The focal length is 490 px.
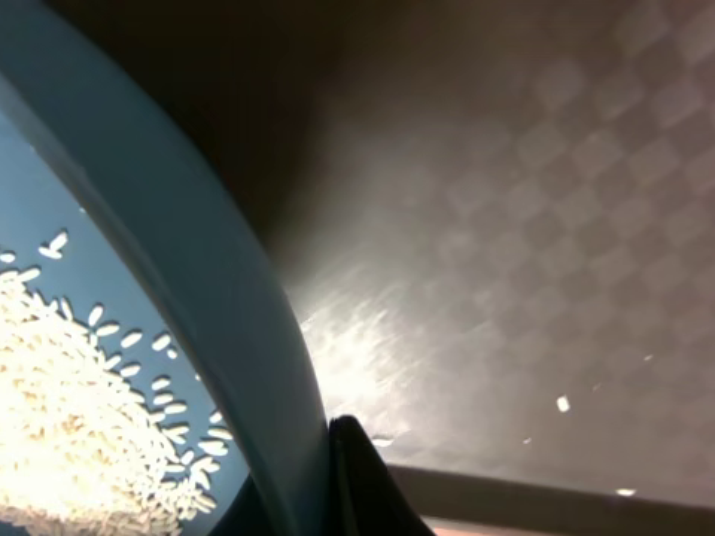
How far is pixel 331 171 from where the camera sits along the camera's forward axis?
15.4 cm

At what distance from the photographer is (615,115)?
0.150 meters

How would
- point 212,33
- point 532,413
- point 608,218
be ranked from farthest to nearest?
point 532,413 → point 608,218 → point 212,33

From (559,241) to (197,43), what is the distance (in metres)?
0.130

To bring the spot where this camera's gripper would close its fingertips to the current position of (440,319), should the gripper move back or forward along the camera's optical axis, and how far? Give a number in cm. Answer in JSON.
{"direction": "forward", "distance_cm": 8.1}

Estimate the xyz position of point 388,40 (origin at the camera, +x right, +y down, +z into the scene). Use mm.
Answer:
(8, -65, 139)

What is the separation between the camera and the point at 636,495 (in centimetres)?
21.2

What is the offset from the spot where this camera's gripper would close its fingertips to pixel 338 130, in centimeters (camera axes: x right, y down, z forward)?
(0.3, -7.6, 5.4)

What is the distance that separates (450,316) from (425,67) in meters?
0.084

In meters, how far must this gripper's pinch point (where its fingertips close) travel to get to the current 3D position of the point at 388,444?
0.113

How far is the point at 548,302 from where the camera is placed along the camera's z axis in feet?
0.571

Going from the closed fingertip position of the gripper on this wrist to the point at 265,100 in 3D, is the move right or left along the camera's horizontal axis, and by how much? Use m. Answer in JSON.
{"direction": "left", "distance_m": 0.019}

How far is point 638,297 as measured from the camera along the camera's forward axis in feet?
0.571

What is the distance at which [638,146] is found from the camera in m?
0.153

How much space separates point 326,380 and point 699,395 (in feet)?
0.462

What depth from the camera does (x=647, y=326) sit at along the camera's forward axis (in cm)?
17.9

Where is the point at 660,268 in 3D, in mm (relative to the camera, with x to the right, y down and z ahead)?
(101, 0, 170)

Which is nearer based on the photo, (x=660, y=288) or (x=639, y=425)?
(x=660, y=288)

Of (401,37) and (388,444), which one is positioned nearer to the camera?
(401,37)

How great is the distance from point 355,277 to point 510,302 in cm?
5.5

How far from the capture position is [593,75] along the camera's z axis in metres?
0.145

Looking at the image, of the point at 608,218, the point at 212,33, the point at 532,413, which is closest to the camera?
the point at 212,33

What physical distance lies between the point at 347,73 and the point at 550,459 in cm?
16.9

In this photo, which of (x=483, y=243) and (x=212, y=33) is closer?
(x=212, y=33)

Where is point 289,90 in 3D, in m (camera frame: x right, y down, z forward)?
(-0.021, -0.053, 0.144)

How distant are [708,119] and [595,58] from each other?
4.0 centimetres

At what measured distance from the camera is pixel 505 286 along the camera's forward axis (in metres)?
0.171
